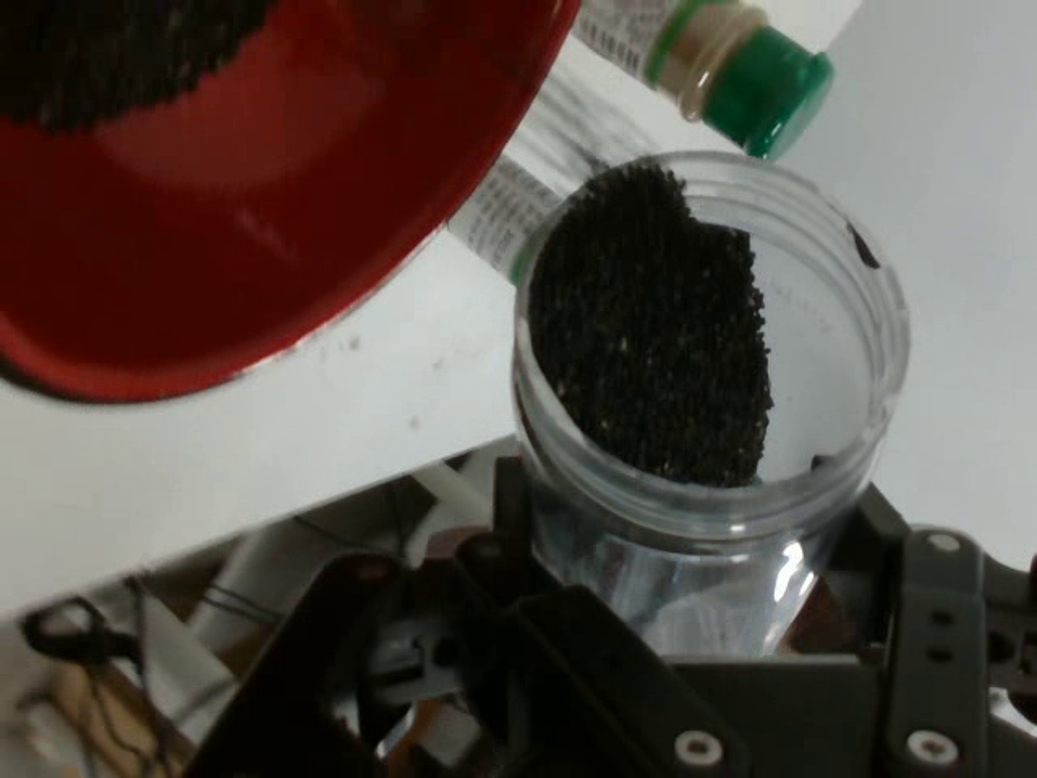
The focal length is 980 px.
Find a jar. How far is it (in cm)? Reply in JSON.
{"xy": [707, 568], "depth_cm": 15.9}
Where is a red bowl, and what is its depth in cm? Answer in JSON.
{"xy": [185, 235], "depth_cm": 21.5}
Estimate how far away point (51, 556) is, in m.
0.322
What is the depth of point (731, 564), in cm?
15.9
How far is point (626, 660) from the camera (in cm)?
10.7
